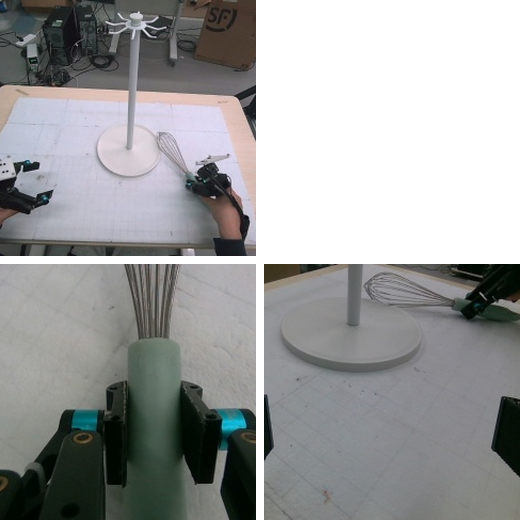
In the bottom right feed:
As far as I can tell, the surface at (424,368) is 0.306 m from the camera.
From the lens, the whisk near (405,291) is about 0.521 m away.
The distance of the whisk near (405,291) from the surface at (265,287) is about 0.296 m.
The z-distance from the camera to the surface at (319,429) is 0.204 m.
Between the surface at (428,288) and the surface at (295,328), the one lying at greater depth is the surface at (428,288).
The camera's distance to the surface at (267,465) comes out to 0.169 m.
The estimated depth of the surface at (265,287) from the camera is 0.436 m.
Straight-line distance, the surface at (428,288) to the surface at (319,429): 0.465 m.
